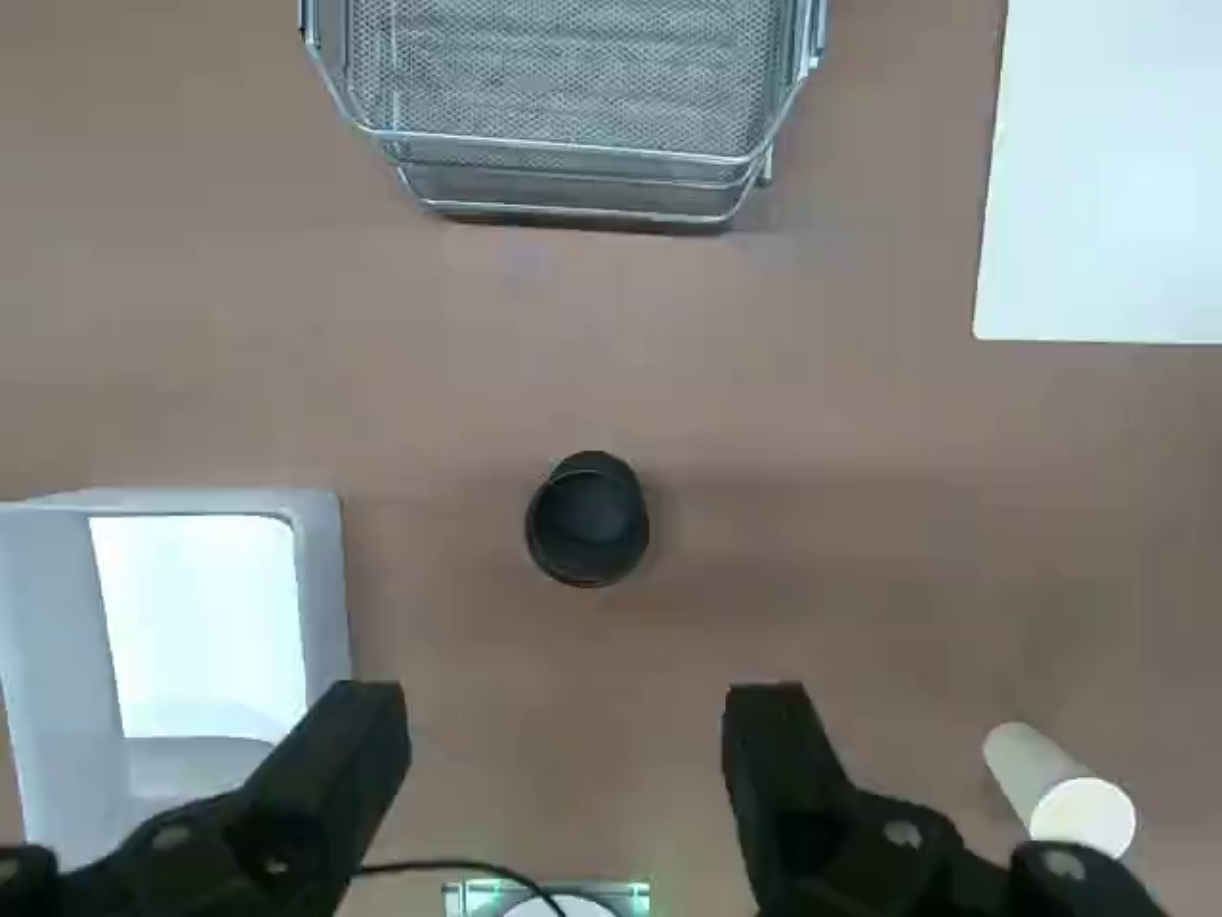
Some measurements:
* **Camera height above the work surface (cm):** 61.3
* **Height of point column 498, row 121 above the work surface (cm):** 15.0
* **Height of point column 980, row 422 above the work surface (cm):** 0.0
